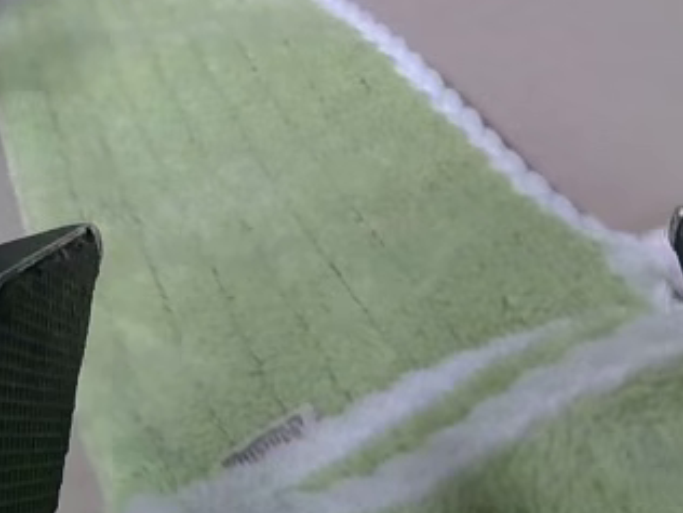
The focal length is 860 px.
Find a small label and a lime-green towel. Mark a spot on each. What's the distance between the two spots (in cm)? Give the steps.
Small label: at (284, 431), depth ~ 15.8 cm
Lime-green towel: at (403, 427), depth ~ 15.2 cm
Offset in the image plane ~ 2.1 cm
Depth offset = 15.8 - 15.2 = 0.6 cm
Distance = sqrt(offset in the image plane**2 + depth offset**2) = sqrt(2.1**2 + 0.6**2) = 2.2 cm
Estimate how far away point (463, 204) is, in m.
0.197
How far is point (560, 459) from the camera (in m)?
0.140
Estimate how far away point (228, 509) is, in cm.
14.9
